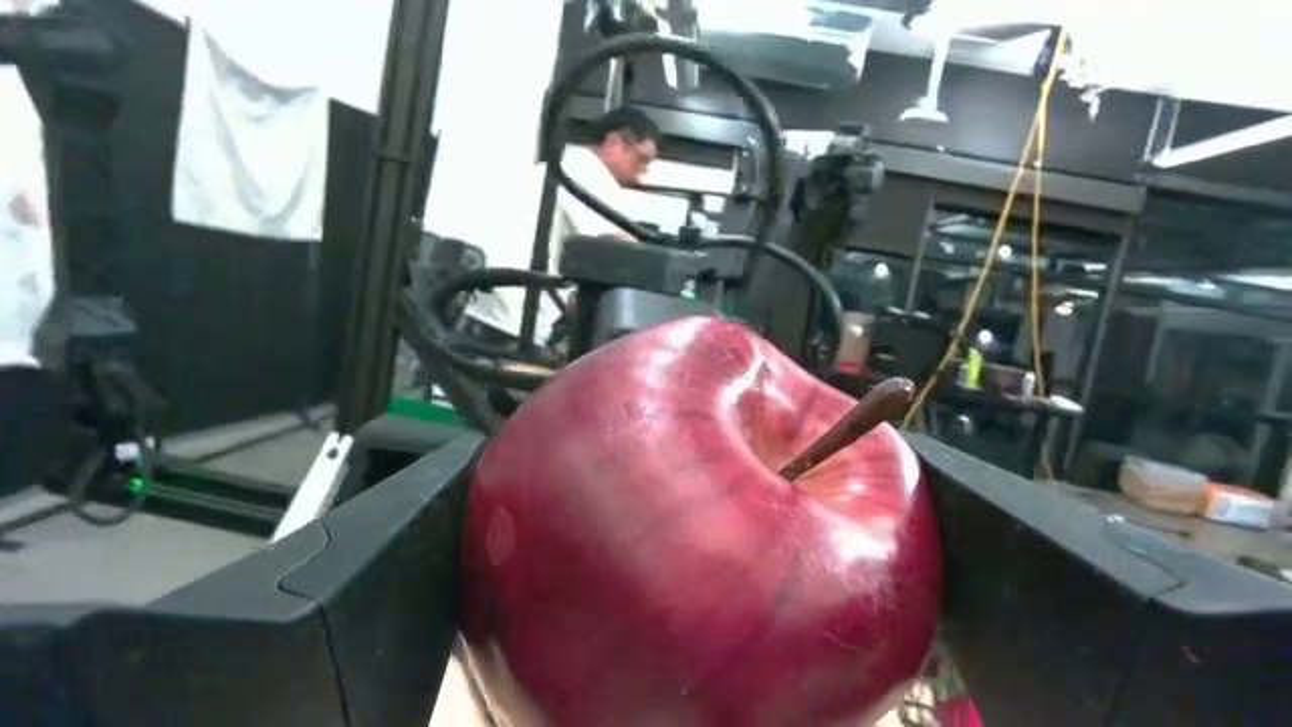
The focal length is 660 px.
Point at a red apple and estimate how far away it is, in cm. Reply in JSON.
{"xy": [697, 592], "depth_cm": 6.7}
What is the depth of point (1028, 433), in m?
4.24
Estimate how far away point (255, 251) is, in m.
3.09
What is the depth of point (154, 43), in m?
2.45
